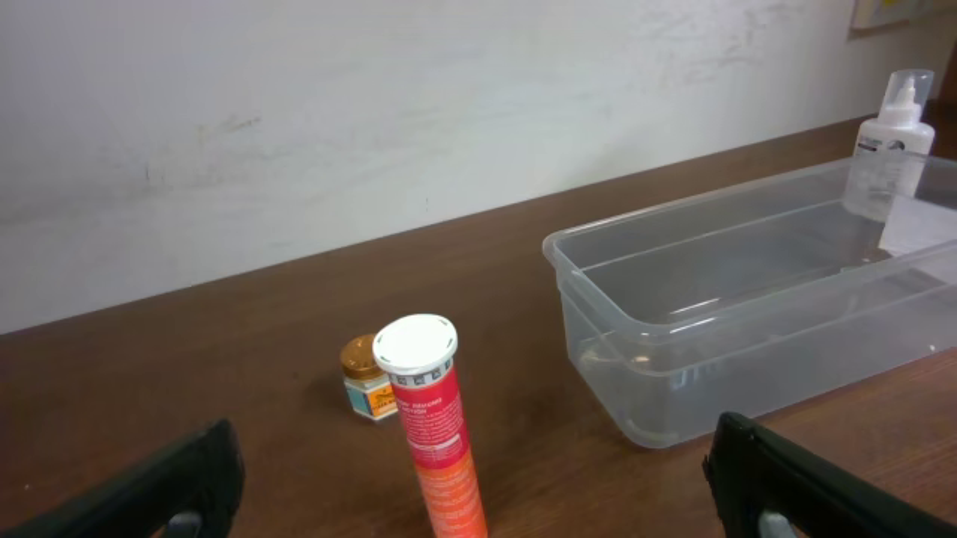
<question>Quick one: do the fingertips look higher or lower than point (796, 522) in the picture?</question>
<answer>higher</answer>
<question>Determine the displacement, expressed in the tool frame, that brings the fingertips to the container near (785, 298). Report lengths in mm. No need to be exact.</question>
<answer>right 156mm, then down 49mm, then forward 144mm</answer>
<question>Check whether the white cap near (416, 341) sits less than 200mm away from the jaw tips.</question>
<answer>yes</answer>
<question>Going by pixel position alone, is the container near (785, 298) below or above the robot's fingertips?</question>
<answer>above</answer>
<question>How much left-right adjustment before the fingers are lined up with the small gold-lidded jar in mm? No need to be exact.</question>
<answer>left 77mm</answer>
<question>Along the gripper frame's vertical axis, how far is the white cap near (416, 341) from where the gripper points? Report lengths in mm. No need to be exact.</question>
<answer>down 33mm</answer>
